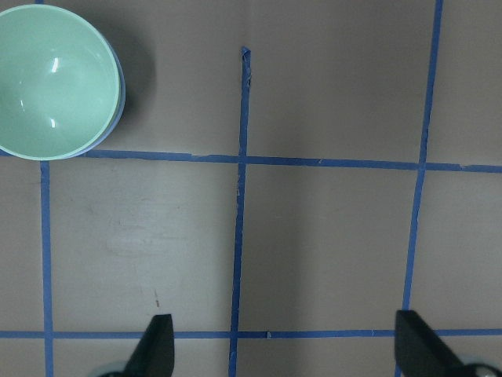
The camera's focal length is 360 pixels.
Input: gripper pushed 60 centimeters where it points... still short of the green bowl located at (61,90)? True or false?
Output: false
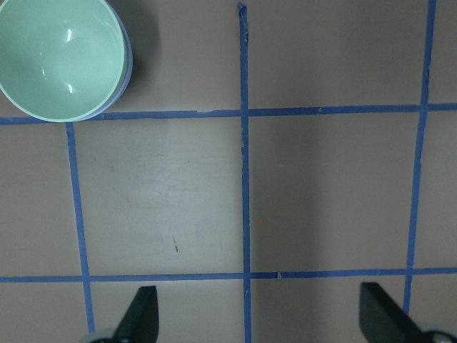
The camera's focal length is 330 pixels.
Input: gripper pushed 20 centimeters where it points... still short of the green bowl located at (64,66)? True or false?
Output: true
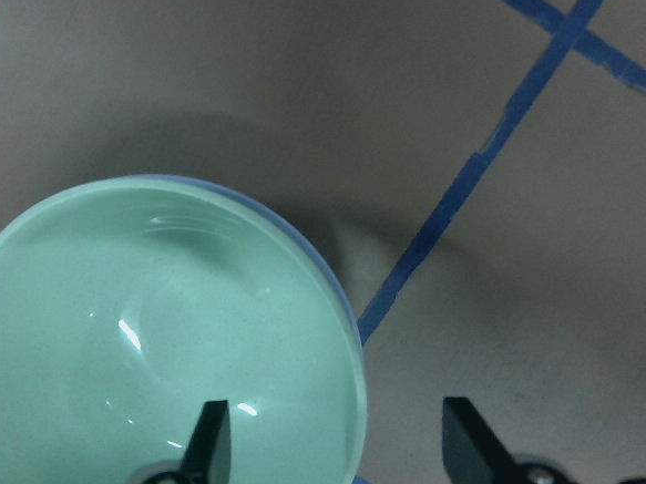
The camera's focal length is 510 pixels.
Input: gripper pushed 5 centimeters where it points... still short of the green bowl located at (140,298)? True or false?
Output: true
